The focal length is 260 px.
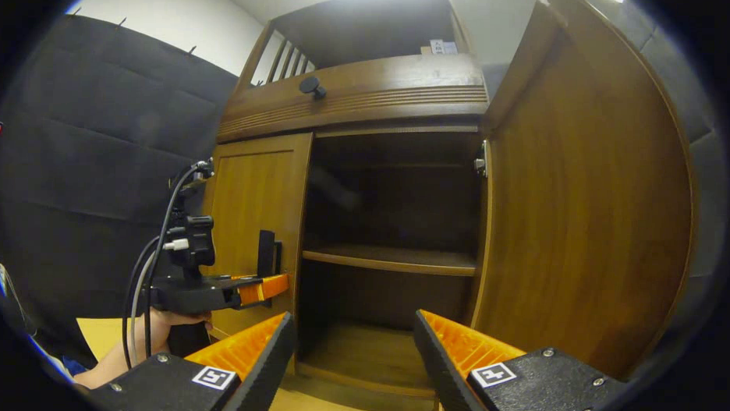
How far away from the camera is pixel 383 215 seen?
2.275 ft

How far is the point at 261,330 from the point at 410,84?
0.40 metres

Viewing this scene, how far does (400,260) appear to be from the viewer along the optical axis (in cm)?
34.1

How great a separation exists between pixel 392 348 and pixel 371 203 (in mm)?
441

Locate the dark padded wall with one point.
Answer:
(87,173)

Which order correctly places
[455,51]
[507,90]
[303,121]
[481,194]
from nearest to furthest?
[507,90], [481,194], [303,121], [455,51]

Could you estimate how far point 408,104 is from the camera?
0.35 meters

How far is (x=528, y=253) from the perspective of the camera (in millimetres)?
158

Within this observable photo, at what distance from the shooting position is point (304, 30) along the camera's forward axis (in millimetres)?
651

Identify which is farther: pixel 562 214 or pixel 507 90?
pixel 507 90

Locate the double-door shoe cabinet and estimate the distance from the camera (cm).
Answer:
(364, 99), 37.5 cm

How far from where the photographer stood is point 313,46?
747mm

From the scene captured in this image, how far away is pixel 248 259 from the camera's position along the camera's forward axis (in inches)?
16.21

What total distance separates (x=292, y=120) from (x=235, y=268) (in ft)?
1.10

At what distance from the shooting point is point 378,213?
2.290ft

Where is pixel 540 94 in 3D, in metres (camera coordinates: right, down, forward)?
(0.125, -0.087, 0.128)

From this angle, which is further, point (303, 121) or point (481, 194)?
point (303, 121)

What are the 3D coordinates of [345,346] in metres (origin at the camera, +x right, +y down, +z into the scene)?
(-0.038, 0.348, 0.463)

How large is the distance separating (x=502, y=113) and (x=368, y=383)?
469mm
